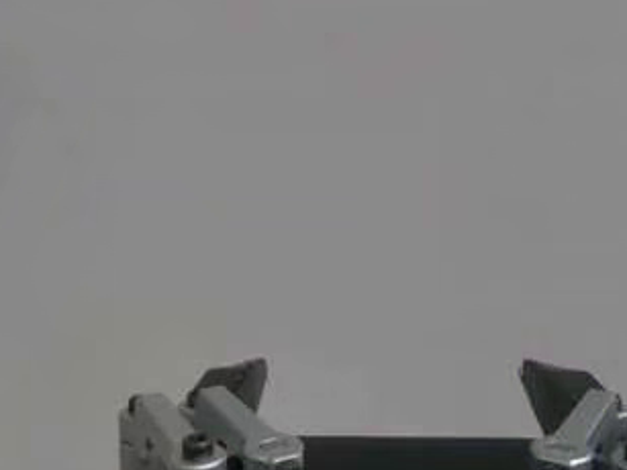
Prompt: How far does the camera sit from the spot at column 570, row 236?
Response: 40.7 cm

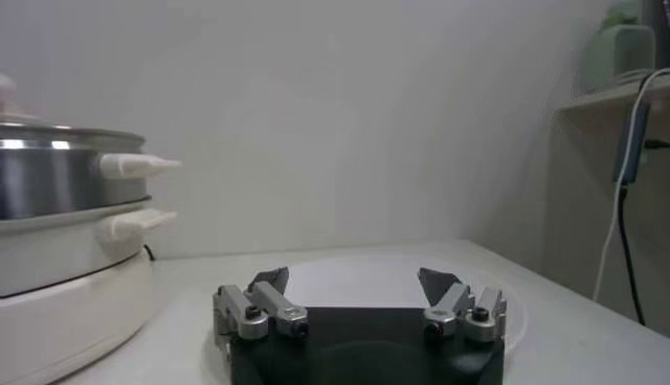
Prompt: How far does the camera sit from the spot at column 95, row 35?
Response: 63.4 cm

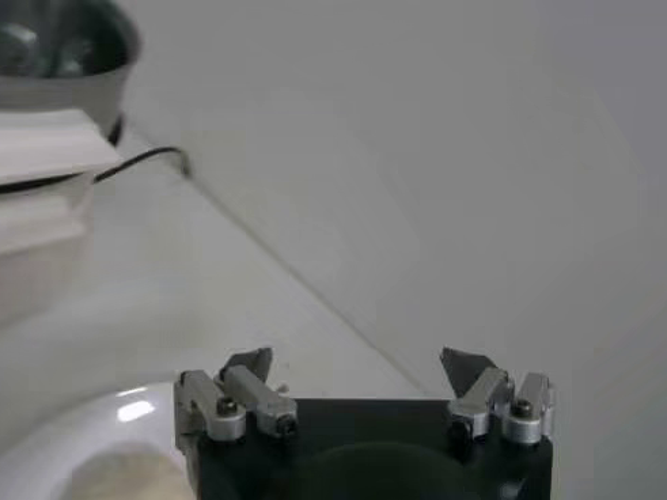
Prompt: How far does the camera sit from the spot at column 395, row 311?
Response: 52.5 cm

